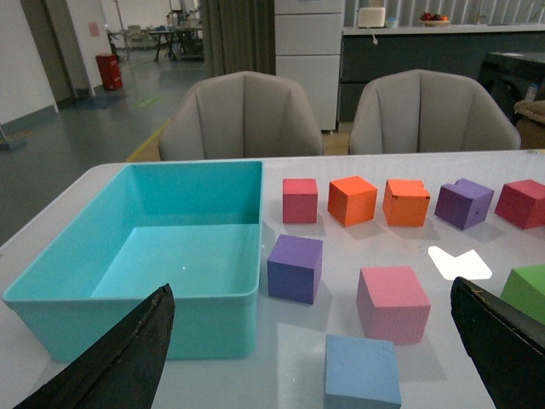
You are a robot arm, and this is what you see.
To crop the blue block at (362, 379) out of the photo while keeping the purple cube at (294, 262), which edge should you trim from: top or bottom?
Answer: bottom
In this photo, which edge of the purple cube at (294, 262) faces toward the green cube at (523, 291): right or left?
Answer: right
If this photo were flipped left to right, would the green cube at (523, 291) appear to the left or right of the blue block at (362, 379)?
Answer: left
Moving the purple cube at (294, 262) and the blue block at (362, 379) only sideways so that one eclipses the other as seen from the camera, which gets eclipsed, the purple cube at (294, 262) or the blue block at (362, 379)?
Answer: the purple cube
